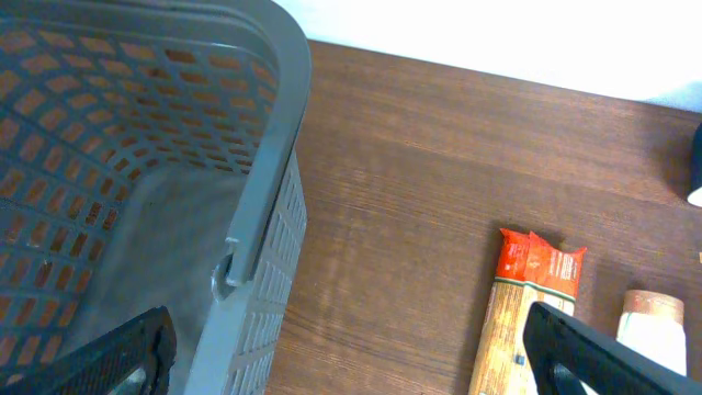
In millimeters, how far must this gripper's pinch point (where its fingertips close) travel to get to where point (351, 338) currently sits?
342

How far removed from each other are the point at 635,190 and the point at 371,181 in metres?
0.34

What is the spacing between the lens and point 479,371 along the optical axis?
1.234ft

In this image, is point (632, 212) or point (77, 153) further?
point (632, 212)

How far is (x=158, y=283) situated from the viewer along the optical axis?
416 mm

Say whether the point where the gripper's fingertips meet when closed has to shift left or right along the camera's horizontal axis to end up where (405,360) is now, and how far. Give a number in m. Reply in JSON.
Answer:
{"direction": "right", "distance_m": 0.061}

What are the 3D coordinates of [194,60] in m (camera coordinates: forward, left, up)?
(0.278, 0.124, 0.108)

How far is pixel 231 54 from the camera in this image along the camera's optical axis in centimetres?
24.6

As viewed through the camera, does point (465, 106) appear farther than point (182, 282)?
Yes

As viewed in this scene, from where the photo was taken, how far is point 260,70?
0.824 feet

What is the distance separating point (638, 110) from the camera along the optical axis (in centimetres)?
49.2

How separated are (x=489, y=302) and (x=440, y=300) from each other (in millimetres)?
55

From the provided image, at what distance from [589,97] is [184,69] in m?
0.52

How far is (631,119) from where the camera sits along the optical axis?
0.49 meters

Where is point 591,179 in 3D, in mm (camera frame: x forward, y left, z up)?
(462, -313, 25)

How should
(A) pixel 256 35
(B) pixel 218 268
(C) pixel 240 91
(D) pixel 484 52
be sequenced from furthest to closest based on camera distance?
1. (D) pixel 484 52
2. (C) pixel 240 91
3. (A) pixel 256 35
4. (B) pixel 218 268

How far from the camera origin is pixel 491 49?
1.629 feet

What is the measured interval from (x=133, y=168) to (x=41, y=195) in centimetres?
10.8

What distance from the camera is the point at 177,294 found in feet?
1.34

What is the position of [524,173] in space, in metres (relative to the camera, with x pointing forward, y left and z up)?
(0.471, -0.229, 0.033)

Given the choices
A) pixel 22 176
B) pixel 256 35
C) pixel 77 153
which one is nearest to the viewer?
pixel 256 35

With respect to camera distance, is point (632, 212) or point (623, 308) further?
point (632, 212)

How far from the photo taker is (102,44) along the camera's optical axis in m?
0.27

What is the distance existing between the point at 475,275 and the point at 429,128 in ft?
0.69

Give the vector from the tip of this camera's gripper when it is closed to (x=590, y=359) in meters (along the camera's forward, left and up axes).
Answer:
(-0.026, -0.048, 0.002)

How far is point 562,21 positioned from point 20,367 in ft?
2.28

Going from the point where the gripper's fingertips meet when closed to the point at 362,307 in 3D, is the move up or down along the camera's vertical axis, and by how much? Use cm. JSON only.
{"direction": "down", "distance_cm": 9.6}
